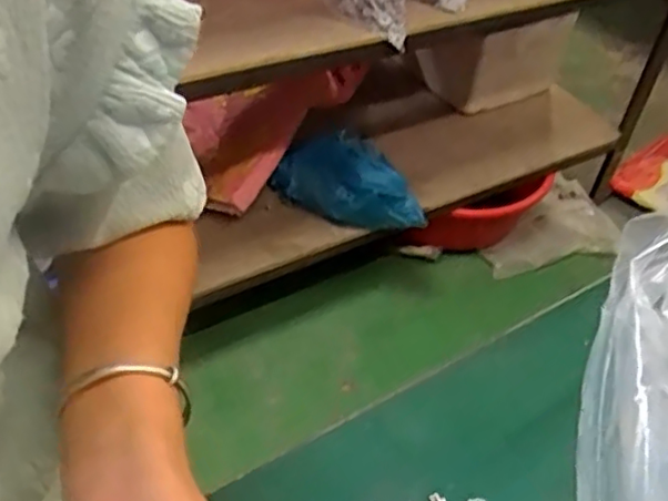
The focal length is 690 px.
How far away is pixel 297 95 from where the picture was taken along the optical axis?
1327mm

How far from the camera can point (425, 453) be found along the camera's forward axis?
36.7 centimetres

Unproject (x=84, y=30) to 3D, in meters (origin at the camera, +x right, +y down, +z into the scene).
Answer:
(-0.090, -0.080, 0.251)

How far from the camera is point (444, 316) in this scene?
55.88 inches

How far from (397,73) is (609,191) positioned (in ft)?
1.949

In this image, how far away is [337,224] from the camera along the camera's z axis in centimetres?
122.6

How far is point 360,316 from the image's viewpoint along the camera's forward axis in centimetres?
139.7

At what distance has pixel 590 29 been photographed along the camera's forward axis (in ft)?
7.528

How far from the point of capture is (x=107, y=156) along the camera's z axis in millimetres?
278

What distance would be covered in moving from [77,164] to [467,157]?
3.887 feet

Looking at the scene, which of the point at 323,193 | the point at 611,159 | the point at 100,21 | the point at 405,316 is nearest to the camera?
the point at 100,21

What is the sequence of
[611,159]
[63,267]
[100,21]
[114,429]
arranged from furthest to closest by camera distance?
[611,159], [63,267], [114,429], [100,21]

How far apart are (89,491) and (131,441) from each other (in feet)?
0.077

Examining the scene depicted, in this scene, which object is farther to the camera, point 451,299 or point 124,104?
point 451,299

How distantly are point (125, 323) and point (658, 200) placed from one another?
153.2 cm

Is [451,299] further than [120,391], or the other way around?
[451,299]

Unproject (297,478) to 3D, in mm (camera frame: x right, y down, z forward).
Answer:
(-18, 114, 347)

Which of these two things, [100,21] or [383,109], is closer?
[100,21]

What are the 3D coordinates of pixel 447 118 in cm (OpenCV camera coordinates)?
(24.5, -28.6, 149.3)

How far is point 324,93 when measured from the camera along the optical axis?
4.673 ft

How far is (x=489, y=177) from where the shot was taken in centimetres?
136.3

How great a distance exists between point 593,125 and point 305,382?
0.822m

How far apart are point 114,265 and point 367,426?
0.519ft
